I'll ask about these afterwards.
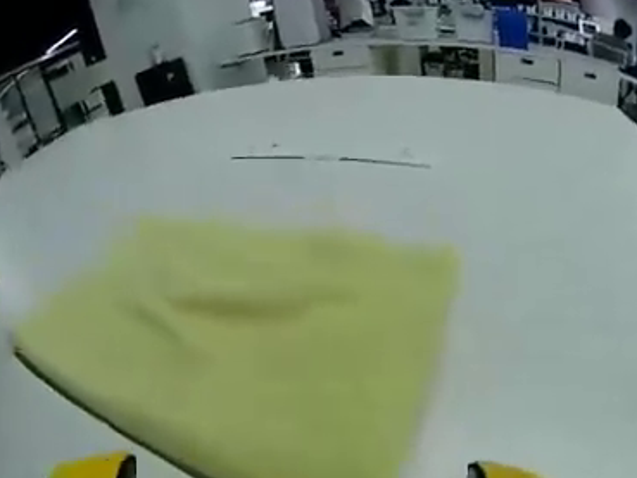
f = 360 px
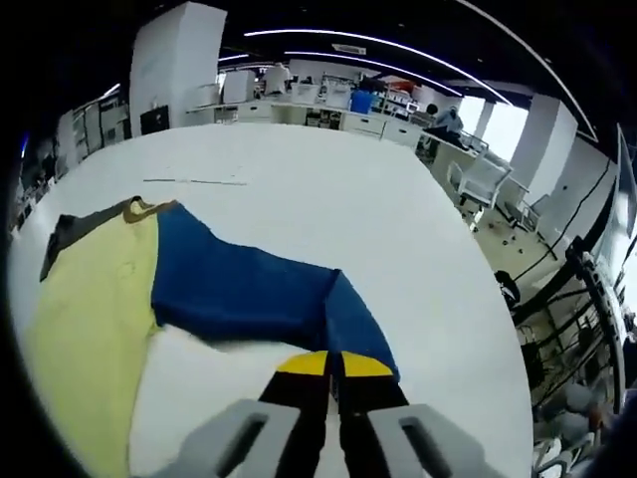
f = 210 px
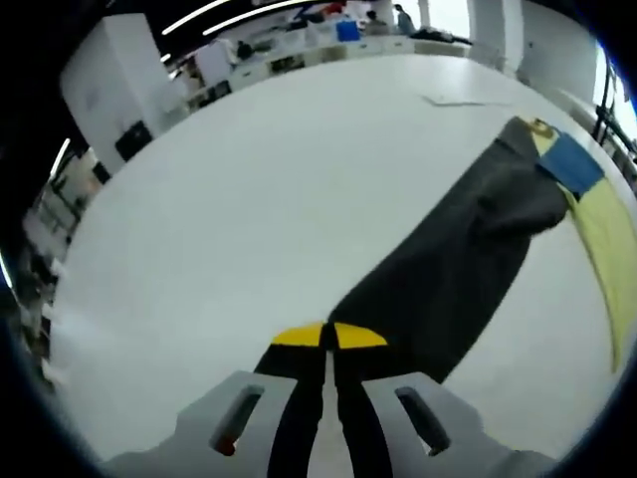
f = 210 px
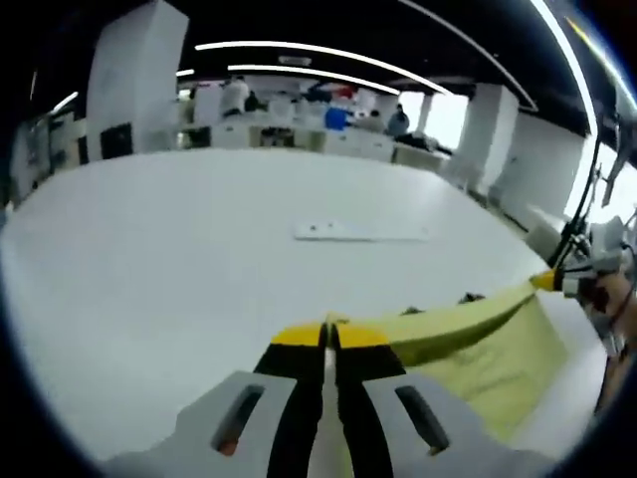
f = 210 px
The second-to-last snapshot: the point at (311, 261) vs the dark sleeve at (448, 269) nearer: The dark sleeve at (448, 269)
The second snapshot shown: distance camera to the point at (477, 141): 270 cm
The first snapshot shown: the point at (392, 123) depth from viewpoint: 57 cm
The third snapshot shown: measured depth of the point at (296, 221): 18 cm
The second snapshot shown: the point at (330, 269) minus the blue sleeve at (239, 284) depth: 4 cm
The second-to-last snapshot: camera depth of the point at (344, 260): 15 cm
